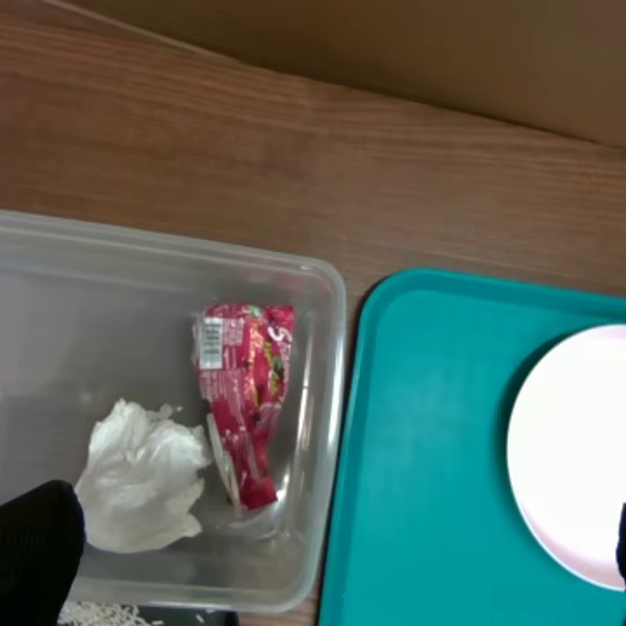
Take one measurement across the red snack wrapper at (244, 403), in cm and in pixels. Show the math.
True size: about 12.9 cm
Edge pixels: (244, 305), (244, 508)
Size in pixels = 508 - 305 = 203 px
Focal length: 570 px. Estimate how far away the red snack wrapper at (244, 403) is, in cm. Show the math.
Depth = focal length * true size / size in pixels = 570 * 12.9 / 203 = 36.2 cm
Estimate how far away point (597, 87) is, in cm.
39.6
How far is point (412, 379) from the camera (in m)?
0.417
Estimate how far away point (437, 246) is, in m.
0.438
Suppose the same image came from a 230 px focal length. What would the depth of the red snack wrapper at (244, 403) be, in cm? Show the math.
Depth = focal length * true size / size in pixels = 230 * 12.9 / 203 = 14.6 cm
